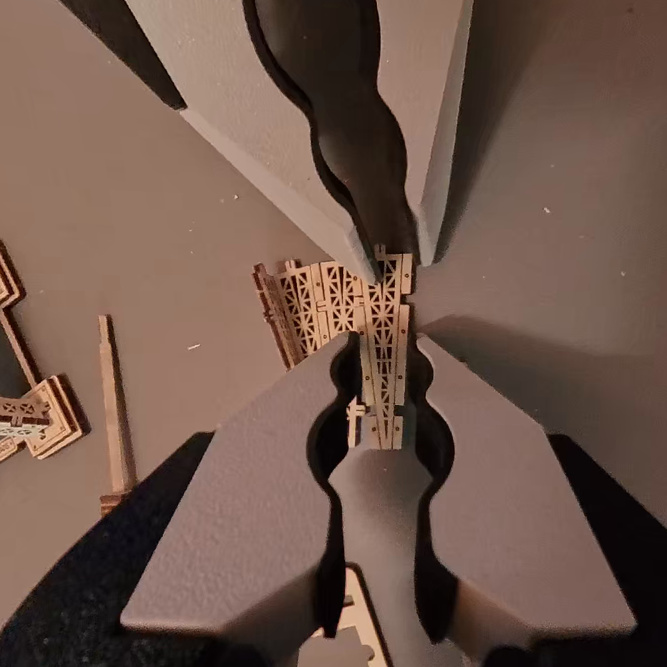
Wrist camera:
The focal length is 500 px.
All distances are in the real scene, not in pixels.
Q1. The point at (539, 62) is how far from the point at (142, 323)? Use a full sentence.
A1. Between the point at (142, 323) and the point at (539, 62), the distance is 15.2 cm.

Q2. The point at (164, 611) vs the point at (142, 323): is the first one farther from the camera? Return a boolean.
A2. False

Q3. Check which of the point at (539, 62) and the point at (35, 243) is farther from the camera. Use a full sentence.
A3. Of the point at (539, 62) and the point at (35, 243), the one with the larger depth is the point at (35, 243).

